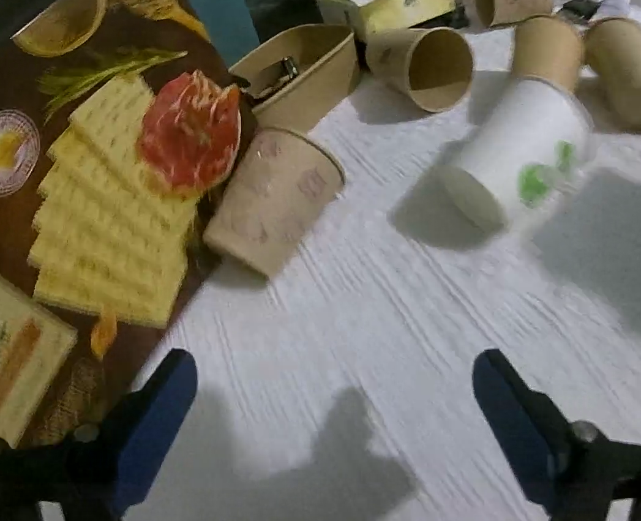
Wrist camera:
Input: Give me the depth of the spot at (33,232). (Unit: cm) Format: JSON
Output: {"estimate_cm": 17}
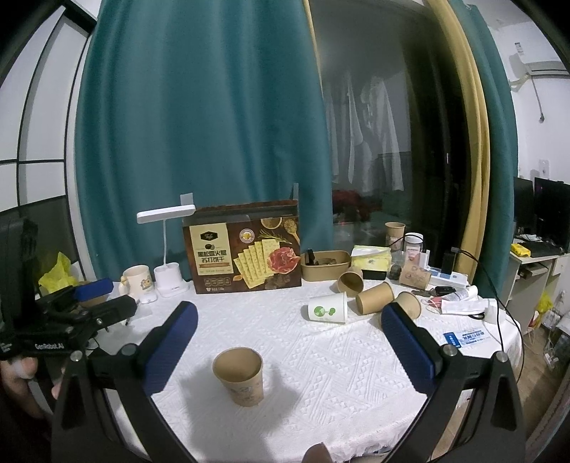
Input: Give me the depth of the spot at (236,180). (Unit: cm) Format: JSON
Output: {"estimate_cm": 65}
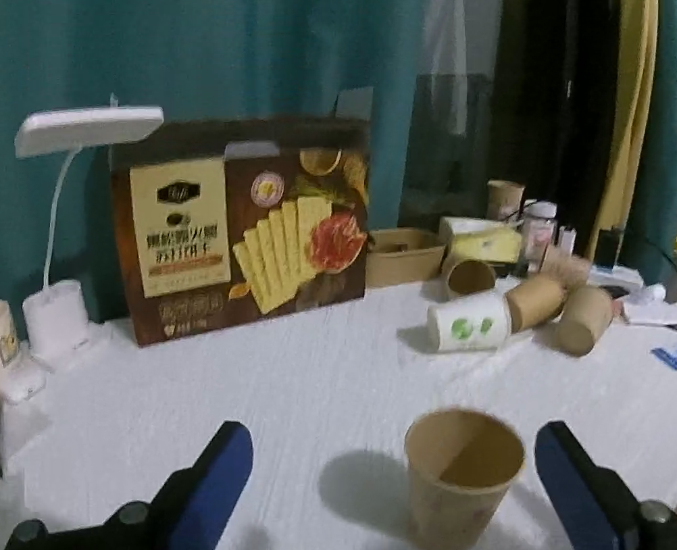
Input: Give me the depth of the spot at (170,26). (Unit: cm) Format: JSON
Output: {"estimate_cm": 45}
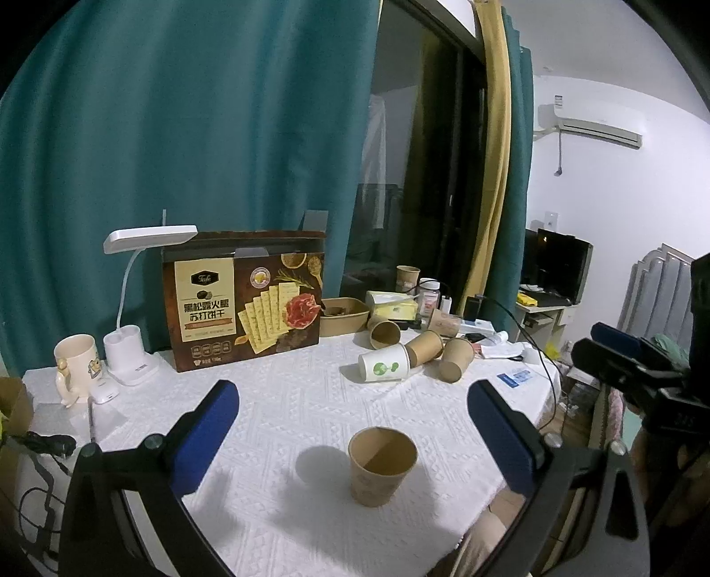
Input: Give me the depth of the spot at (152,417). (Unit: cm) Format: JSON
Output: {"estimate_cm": 31}
